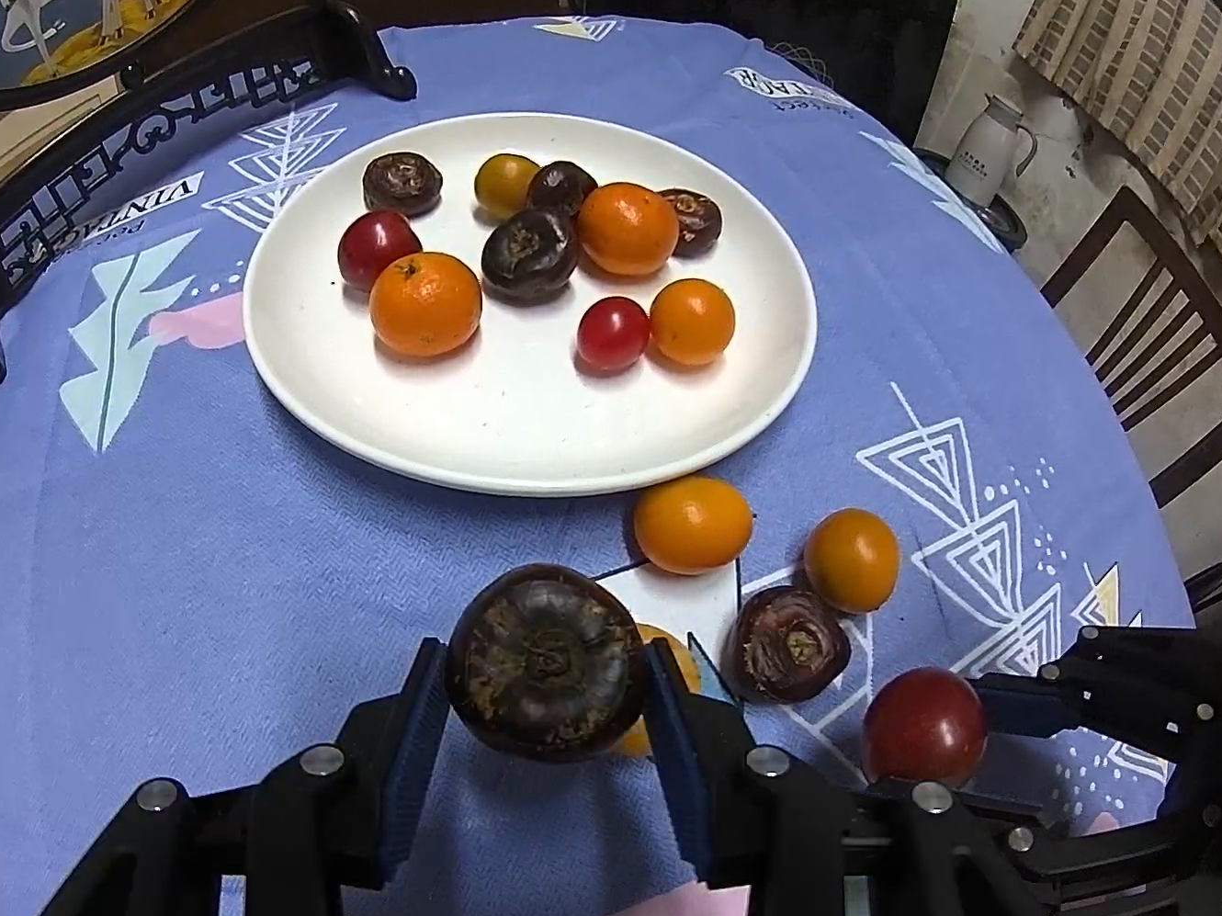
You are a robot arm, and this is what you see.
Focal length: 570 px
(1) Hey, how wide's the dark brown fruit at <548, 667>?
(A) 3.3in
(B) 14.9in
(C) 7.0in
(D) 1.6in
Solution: D
